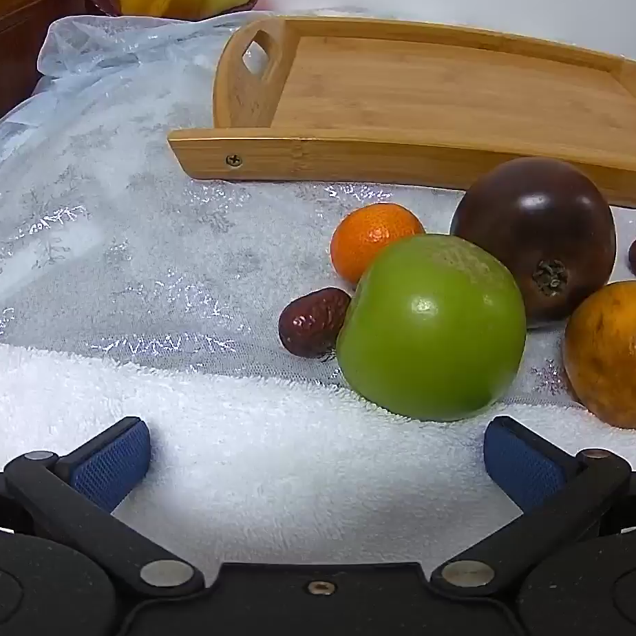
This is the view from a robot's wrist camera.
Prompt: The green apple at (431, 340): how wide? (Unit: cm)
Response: 5.3 cm

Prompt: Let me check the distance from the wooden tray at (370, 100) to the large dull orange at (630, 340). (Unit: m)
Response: 0.228 m

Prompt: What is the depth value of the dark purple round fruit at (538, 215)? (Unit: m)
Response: 0.162 m

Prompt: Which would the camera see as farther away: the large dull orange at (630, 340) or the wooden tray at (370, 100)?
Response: The wooden tray

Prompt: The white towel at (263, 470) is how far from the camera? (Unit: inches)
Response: 5.5 in

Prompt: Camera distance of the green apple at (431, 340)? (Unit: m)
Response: 0.134 m

